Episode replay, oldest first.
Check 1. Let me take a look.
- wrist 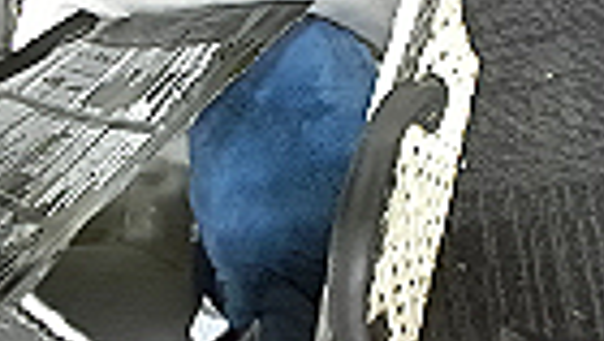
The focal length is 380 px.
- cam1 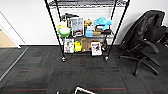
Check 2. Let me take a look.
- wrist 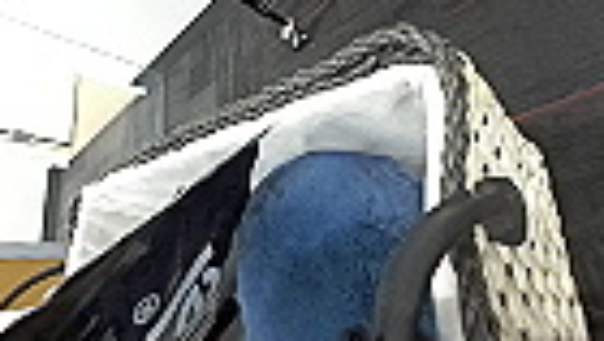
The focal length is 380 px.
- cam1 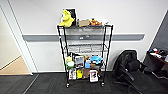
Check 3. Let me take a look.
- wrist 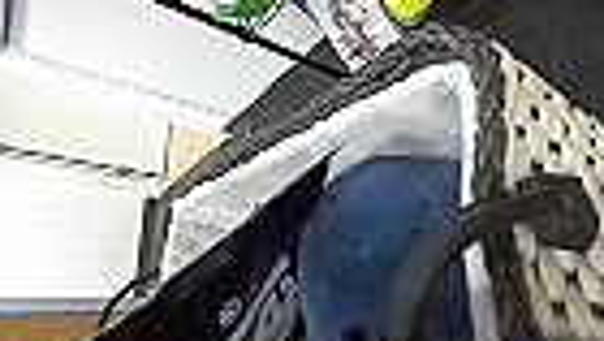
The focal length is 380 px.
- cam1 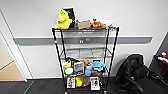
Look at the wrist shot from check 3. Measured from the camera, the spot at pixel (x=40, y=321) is 123.1 cm away.
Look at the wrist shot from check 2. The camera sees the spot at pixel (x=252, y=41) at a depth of 148.5 cm.
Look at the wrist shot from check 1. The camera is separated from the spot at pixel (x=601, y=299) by 25.3 cm.
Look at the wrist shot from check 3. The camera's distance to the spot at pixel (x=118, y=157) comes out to 279.2 cm.
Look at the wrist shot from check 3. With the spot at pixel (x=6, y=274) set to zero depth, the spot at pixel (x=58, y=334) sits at -109.7 cm.
